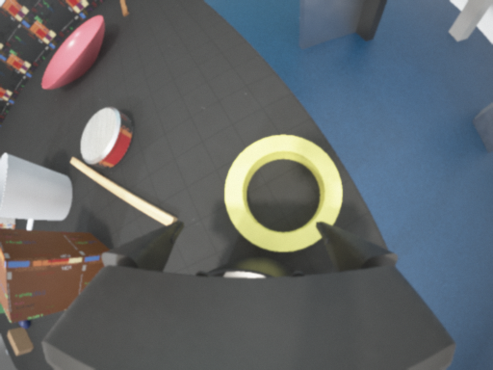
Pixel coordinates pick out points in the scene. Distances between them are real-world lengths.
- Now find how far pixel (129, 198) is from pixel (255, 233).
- 160 mm.
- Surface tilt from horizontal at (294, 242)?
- 0 degrees.
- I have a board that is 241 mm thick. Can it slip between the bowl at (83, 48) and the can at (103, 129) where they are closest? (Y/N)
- N.
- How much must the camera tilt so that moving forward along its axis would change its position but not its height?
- 76 degrees.
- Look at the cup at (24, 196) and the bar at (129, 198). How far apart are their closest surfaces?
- 27 mm.
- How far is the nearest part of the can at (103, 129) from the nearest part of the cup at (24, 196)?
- 73 mm.
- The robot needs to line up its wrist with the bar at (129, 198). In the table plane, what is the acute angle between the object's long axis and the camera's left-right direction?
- 23 degrees.
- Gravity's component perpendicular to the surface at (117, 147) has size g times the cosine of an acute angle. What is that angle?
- 89 degrees.
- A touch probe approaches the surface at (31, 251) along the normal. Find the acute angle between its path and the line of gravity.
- 90 degrees.
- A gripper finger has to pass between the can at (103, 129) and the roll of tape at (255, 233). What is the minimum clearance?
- 156 mm.
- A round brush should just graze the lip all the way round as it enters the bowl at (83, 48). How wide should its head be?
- 205 mm.
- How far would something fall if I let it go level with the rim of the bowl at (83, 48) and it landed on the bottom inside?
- 63 mm.
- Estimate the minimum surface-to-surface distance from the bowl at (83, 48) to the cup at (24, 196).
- 179 mm.
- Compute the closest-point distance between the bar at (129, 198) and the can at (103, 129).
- 9 mm.
